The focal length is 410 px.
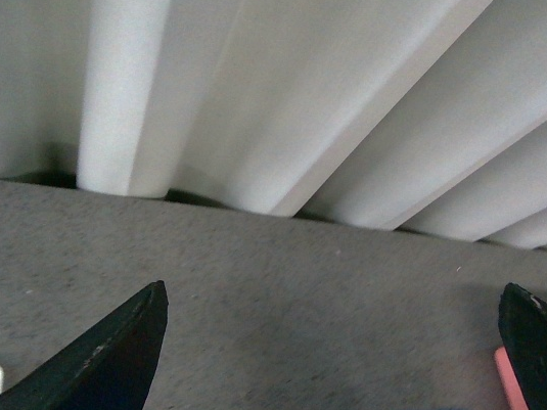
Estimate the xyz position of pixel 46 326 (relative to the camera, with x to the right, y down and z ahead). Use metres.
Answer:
(-0.178, 0.096, 0.324)

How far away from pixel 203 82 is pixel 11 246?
0.212 metres

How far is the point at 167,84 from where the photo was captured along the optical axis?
27.9 cm

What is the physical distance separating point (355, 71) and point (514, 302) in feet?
0.799

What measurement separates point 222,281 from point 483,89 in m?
0.296

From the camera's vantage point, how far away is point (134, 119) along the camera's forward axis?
0.303 metres

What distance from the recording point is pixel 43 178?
40.8cm

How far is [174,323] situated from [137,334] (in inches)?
11.78

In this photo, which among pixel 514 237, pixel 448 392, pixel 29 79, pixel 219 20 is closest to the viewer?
pixel 219 20

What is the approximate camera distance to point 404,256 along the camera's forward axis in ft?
1.745

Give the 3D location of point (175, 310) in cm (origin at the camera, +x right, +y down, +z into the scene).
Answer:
(-8.9, 9.6, 37.2)

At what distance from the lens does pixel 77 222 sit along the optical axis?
1.240 feet

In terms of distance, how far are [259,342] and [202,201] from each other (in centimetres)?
18.0

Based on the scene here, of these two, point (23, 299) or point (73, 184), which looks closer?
point (23, 299)

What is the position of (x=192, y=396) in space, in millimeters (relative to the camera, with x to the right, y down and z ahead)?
(-68, 160, 341)

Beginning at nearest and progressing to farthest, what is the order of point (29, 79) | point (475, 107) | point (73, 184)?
point (29, 79), point (475, 107), point (73, 184)

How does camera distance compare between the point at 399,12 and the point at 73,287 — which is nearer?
the point at 399,12

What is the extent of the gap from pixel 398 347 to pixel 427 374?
0.046 m

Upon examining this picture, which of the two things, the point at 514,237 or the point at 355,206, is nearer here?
the point at 355,206

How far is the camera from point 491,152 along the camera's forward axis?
14.74 inches

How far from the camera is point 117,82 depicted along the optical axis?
27.6 centimetres

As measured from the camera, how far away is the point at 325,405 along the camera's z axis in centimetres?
38.2

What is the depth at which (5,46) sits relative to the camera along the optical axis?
27.0cm
